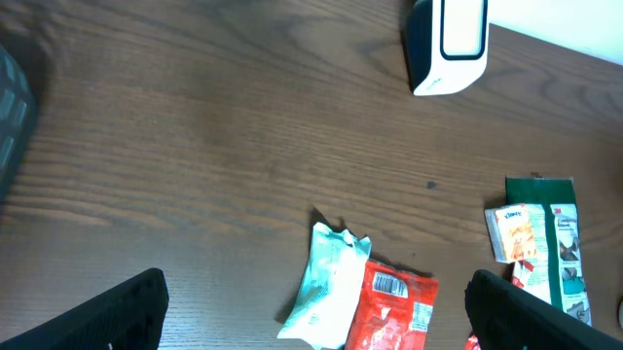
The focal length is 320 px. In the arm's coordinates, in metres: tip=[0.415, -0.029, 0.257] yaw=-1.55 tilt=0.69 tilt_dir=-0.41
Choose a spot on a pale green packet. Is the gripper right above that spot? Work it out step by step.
Pale green packet: at (318, 321)
Spot straight below the gripper: (231, 242)
Offset right in the picture ≈ 0.092 m
Offset up in the picture ≈ -0.082 m
Picture right, in the arm's axes = (cos(yaw), sin(yaw)) = (cos(-1.55), sin(-1.55)) = (0.021, -1.000)
Picture up, in the arm's axes = (-sin(yaw), cos(yaw)) = (1.000, 0.021)
Move = offset right * picture right + offset up * picture up = 0.092 * (0.021, -1.000) + (-0.082) * (1.000, 0.021) = (-0.080, -0.094) m
Target = tip + move = (0.415, -0.029) + (-0.080, -0.094) = (0.335, -0.123) m
Distance to move = sqrt((-0.080)^2 + (-0.094)^2) = 0.123 m
Lined up (within 0.02 m)? 0.123 >= 0.02, so no
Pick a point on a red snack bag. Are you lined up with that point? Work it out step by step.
Red snack bag: at (399, 293)
Spot straight below the gripper: (231, 242)
Offset right in the picture ≈ 0.189 m
Offset up in the picture ≈ -0.057 m
Picture right, in the arm's axes = (cos(yaw), sin(yaw)) = (cos(-1.55), sin(-1.55)) = (0.021, -1.000)
Picture up, in the arm's axes = (-sin(yaw), cos(yaw)) = (1.000, 0.021)
Move = offset right * picture right + offset up * picture up = 0.189 * (0.021, -1.000) + (-0.057) * (1.000, 0.021) = (-0.053, -0.190) m
Target = tip + move = (0.415, -0.029) + (-0.053, -0.190) = (0.362, -0.219) m
Distance to move = sqrt((-0.053)^2 + (-0.190)^2) = 0.197 m
Lined up (within 0.02 m)? 0.197 >= 0.02, so no
